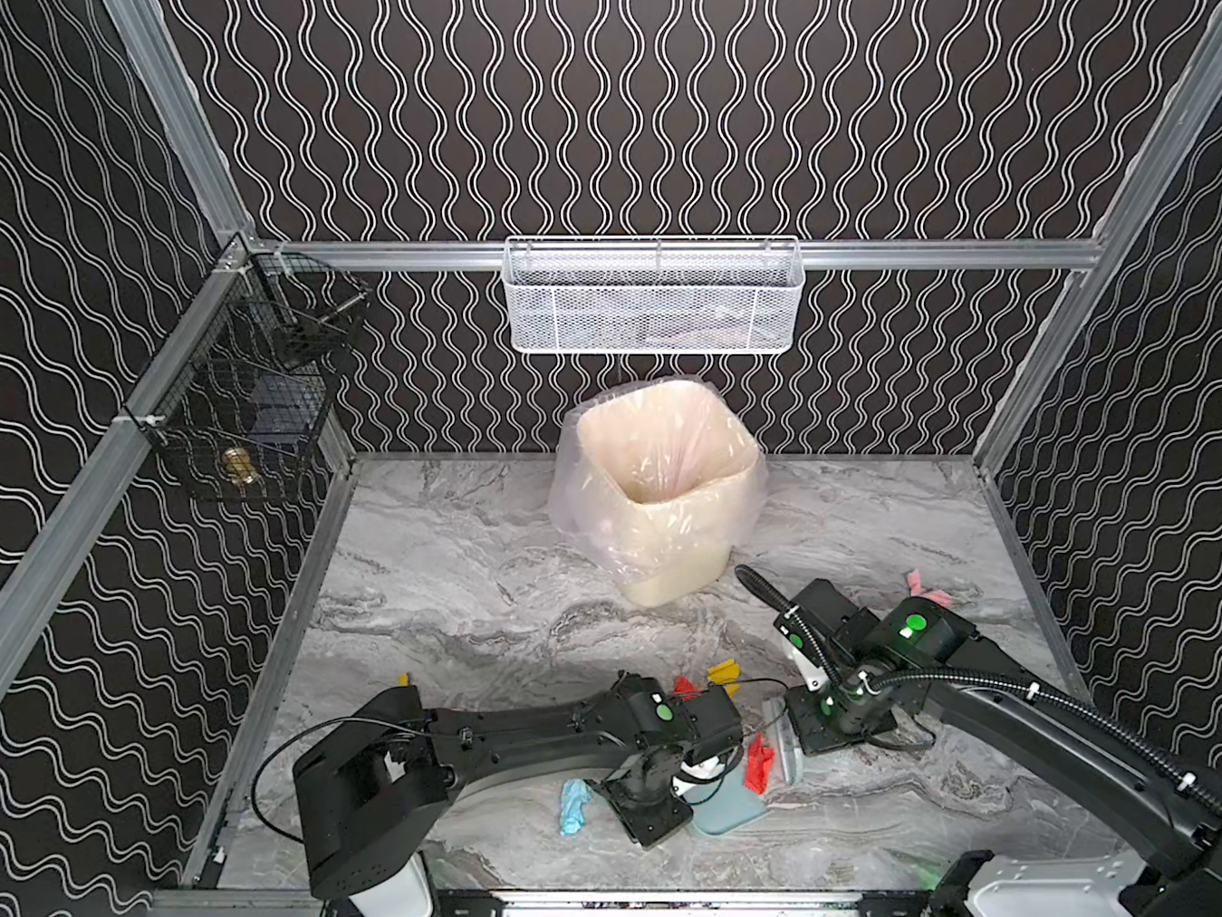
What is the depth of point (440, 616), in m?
1.02
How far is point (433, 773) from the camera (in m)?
0.45
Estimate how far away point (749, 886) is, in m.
0.80
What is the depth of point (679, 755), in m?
0.59
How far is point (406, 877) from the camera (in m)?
0.56
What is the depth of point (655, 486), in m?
1.00
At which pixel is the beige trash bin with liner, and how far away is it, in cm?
(659, 482), 99.8 cm
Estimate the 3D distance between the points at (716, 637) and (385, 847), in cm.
63.5
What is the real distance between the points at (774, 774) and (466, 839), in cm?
39.2
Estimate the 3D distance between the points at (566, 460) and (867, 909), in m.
0.65
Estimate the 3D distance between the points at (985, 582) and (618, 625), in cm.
58.1
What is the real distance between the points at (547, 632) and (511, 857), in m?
0.31
